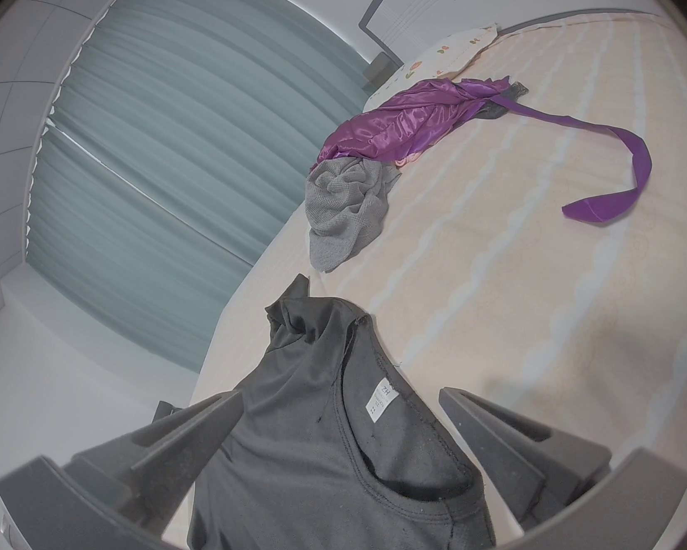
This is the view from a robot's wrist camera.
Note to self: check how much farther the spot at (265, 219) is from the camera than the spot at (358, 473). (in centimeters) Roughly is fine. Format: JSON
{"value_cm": 138}

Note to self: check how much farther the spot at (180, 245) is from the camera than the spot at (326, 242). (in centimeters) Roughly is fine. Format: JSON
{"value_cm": 107}

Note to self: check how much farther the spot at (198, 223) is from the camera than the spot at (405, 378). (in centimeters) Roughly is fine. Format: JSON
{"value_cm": 124}

